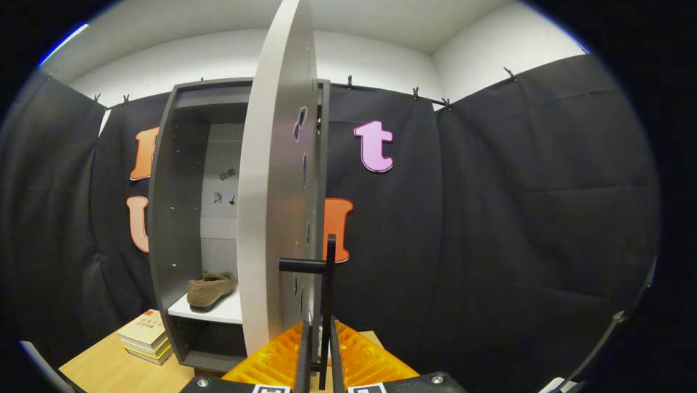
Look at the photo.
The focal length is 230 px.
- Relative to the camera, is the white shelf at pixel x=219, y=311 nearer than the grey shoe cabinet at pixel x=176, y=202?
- yes
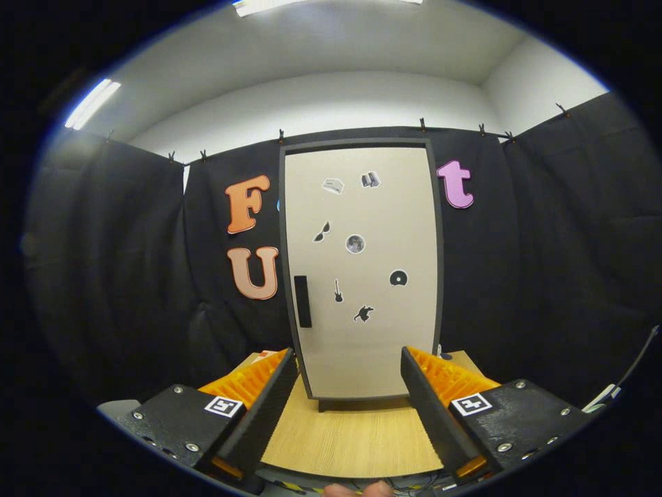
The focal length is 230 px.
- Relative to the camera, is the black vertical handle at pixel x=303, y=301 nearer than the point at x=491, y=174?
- yes
